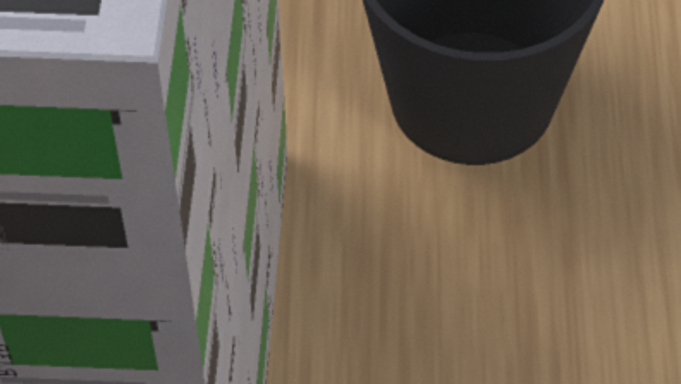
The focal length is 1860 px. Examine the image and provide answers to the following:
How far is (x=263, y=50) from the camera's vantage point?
21.43 inches

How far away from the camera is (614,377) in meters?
0.608

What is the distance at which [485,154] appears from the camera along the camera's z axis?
647 millimetres

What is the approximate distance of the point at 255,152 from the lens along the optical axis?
53.1 centimetres
